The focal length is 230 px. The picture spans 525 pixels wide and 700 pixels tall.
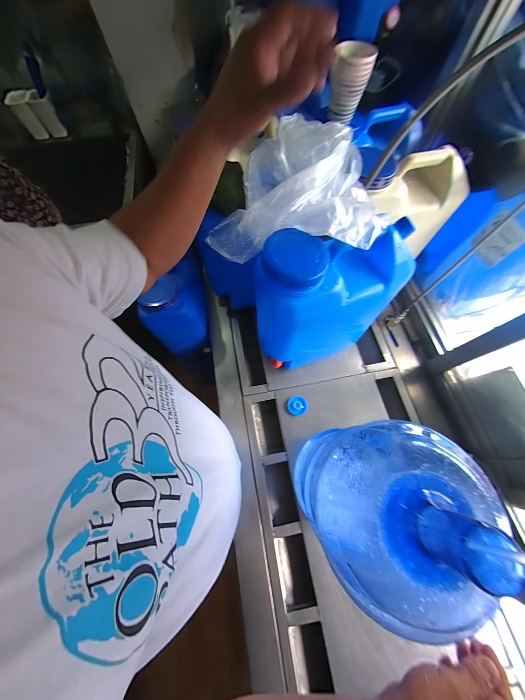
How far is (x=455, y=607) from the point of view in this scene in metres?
0.260

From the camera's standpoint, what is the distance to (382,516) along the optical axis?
304 millimetres

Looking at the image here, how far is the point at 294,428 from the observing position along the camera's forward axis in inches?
27.66

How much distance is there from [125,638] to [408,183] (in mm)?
850

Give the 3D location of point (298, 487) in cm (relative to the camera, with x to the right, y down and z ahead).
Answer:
(9.1, 34.4, 57.8)

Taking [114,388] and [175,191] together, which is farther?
[175,191]

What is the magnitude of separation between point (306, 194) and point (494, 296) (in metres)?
0.696

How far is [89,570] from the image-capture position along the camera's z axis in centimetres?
15.3

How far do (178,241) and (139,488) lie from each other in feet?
1.007

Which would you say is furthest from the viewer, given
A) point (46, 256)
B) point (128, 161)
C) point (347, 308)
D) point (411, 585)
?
point (128, 161)

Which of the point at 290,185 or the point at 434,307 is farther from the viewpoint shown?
the point at 434,307

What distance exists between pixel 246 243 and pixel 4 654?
0.467 m

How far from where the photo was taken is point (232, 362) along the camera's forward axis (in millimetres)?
797

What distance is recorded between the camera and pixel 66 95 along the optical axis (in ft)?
2.771

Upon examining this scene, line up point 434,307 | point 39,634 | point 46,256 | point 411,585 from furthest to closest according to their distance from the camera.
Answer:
point 434,307, point 411,585, point 46,256, point 39,634

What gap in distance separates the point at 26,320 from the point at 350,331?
0.591 m

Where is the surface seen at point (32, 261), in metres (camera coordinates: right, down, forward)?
(-0.203, -0.078, 0.204)

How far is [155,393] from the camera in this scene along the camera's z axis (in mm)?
283

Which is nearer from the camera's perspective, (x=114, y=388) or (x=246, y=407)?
(x=114, y=388)

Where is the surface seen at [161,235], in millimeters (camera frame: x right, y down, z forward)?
(-145, -164, 330)

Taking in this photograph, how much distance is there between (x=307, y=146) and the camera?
0.436 metres

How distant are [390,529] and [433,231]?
71.2cm

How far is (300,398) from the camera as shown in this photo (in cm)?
72.0
